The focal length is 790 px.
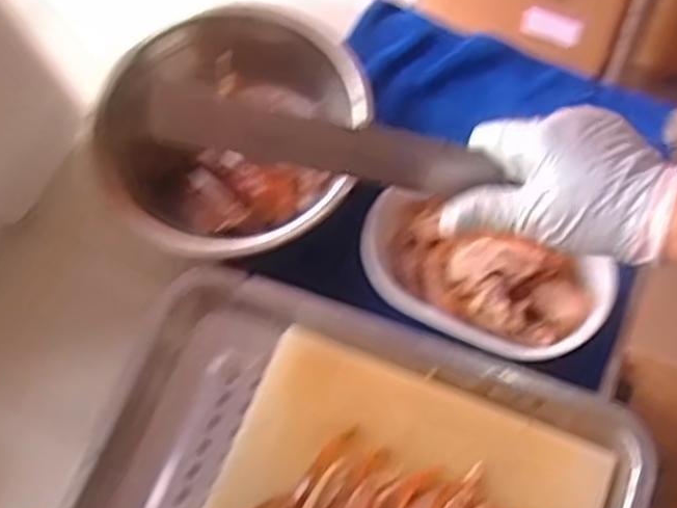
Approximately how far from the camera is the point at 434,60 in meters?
0.63

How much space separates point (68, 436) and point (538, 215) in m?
0.34

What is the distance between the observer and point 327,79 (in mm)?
609

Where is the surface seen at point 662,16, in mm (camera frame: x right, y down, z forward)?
(539, -394, 1243)

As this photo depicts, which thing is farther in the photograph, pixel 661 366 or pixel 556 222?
pixel 661 366

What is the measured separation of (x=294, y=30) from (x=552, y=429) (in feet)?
1.12

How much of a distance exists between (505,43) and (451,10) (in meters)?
0.89

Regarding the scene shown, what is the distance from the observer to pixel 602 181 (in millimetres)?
412

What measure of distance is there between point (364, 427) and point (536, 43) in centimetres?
110.1

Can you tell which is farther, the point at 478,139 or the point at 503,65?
the point at 503,65

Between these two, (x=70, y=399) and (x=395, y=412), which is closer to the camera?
(x=395, y=412)

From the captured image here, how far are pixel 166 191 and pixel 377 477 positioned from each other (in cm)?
27.3

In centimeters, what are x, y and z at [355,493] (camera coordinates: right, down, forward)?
(1.3, 14.4, 48.1)

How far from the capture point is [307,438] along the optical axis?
51.2cm

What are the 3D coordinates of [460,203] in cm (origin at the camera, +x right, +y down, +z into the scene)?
(7.1, -2.9, 44.7)

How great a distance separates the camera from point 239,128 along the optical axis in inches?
16.91

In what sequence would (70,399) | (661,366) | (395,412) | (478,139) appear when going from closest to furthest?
(478,139) < (395,412) < (70,399) < (661,366)

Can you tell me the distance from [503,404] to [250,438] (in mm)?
161

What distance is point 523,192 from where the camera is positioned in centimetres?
43.5

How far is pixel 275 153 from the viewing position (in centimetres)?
43.7

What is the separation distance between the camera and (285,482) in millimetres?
505

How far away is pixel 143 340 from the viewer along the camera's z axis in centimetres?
55.8

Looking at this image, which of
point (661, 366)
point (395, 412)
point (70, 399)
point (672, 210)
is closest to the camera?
point (672, 210)
